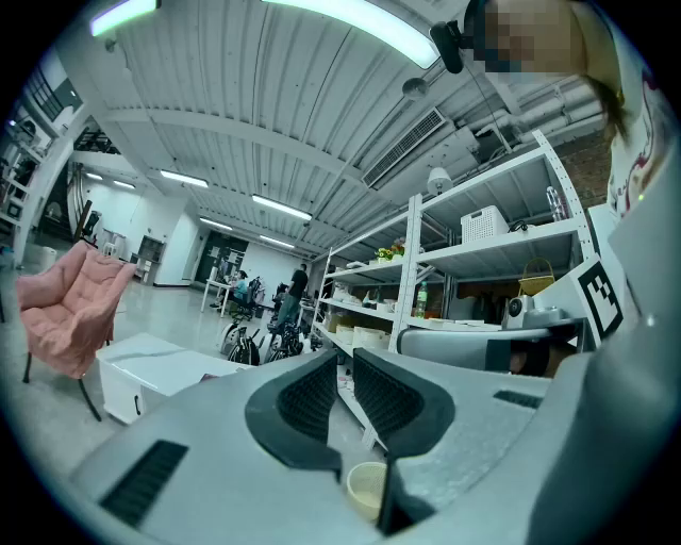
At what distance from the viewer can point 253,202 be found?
3448 millimetres

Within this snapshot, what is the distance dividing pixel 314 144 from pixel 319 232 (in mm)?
2977

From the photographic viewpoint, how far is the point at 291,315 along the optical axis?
3.502m

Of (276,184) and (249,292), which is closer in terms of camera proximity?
(276,184)

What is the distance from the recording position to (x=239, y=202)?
3.371 m

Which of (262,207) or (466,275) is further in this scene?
(262,207)

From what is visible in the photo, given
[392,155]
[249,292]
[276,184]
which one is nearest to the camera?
[392,155]

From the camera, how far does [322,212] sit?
3549 millimetres

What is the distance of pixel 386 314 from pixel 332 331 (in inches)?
44.38

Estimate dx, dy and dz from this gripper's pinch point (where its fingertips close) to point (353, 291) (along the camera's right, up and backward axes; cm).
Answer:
(16.7, -33.0, -279.6)

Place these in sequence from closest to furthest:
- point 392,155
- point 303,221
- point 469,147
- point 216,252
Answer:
1. point 469,147
2. point 392,155
3. point 303,221
4. point 216,252

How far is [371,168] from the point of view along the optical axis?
5.794 ft

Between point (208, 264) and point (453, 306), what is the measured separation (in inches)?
270.69

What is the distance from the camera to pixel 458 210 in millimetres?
1030

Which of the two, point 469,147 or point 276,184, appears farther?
point 276,184

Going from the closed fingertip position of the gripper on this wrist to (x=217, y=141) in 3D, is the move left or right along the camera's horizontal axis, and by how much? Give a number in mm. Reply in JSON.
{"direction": "left", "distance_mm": 1986}

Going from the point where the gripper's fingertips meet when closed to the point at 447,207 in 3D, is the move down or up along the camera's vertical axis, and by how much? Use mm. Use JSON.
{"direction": "up", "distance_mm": 526}

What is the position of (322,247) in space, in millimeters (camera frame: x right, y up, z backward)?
(-792, 848, -5917)

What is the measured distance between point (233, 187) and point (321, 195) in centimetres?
215.6

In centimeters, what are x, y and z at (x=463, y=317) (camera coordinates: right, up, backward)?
(88.6, -35.5, -101.3)

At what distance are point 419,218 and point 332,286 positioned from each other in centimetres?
211.9

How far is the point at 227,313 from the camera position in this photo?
138.71 inches

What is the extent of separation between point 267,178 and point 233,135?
113.8cm

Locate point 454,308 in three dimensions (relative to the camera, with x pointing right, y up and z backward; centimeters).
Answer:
(87.9, -30.3, -111.7)

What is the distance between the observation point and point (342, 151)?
1837 mm

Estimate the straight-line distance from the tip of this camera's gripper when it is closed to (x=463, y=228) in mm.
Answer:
1128

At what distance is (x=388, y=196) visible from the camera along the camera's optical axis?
2075 mm
